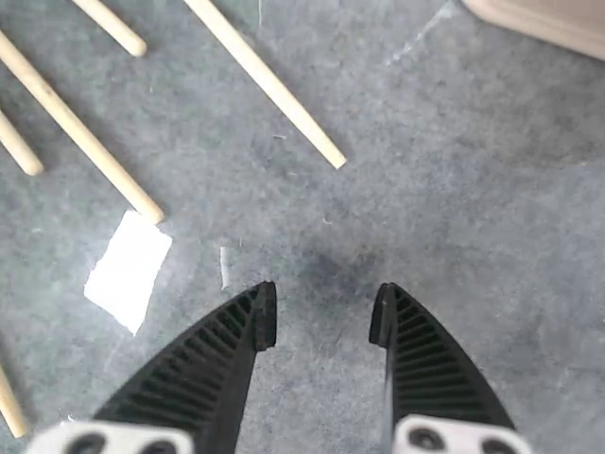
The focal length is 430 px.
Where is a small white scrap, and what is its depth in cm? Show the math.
Location: (118, 286)
Edge pixels: (109, 311), (156, 228)
Apparent size = √((156 − 109)² + (311 − 228)²) = 95 px
Real size ≈ 3.5 cm
Distance = focal length × real size ÷ apparent size = 430 × 3.5 ÷ 95 = 15.8 cm
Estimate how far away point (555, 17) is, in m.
0.119
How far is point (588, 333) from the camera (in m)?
0.144
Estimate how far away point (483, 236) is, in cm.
14.0
